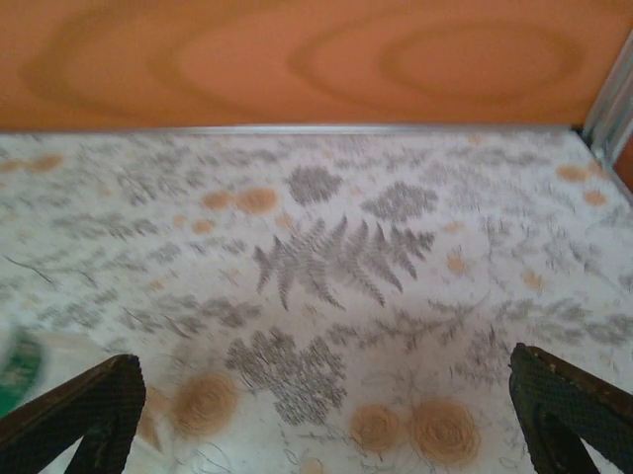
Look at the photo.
How much depth separates point (257,371) from point (539,44), in metres? 0.16 m
How much depth separates point (386,379) from point (534,142), in metres? 0.18 m
How much depth separates point (609,306) from point (218,236), in metres? 0.06 m
Distance between point (218,236) and point (31,46) please
Report lengths in metres. 0.35 m
What's the depth of point (31,46) in this frame, in metres? 0.45 m
